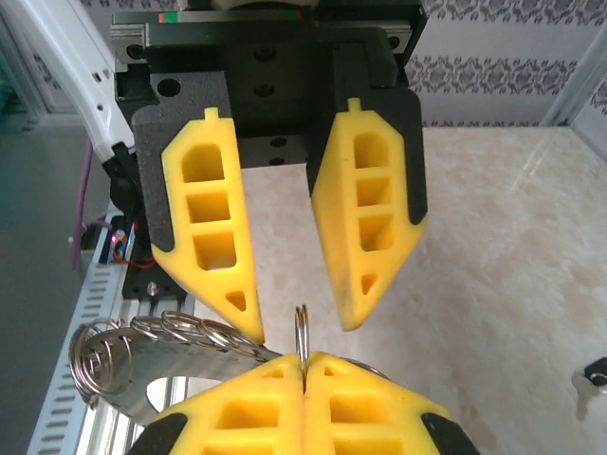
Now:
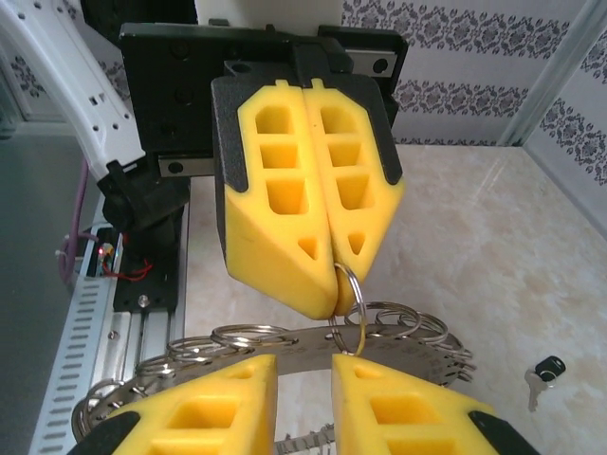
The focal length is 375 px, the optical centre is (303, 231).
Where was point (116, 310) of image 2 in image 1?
[125, 298]
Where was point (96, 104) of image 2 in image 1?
[100, 81]
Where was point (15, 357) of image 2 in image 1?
[24, 343]
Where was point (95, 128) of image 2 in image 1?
[99, 107]
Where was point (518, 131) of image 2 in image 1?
[564, 109]
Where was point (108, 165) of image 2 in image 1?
[114, 147]
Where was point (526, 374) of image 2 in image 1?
[574, 377]
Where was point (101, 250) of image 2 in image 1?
[113, 238]
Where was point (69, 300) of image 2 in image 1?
[80, 286]
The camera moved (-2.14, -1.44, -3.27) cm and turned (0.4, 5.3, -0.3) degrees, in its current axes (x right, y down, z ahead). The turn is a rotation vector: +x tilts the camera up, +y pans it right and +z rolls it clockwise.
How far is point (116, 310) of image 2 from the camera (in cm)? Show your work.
Same point in image 1: (125, 298)
Lens distortion: small
With the camera's turn undone = (125, 298) rotated by (-0.4, -5.3, 0.3) degrees = (80, 303)
Parallax in x = 80 - 116 = -36 px
Pixels from centre = 80 - 303 = -223 px
Depth = (focal length * move right - pixels from centre * move ahead) / parallax = (375 * (-2.14) - (-223) * (-3.27)) / (-36) = (-802.5 - 729.21) / (-36) = -1531.71 / (-36) = 42.5 cm
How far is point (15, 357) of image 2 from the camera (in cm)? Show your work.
Same point in image 1: (24, 343)
Lens distortion: small
With the camera's turn undone = (24, 343) rotated by (-0.4, -5.3, 0.3) degrees = (-35, 353)
Parallax in x = -35 - 15 = -50 px
Pixels from centre = -35 - 303 = -338 px
Depth = (focal length * move right - pixels from centre * move ahead) / parallax = (375 * (-2.14) - (-338) * (-3.27)) / (-50) = (-802.5 - 1105.26) / (-50) = -1907.76 / (-50) = 38.2 cm
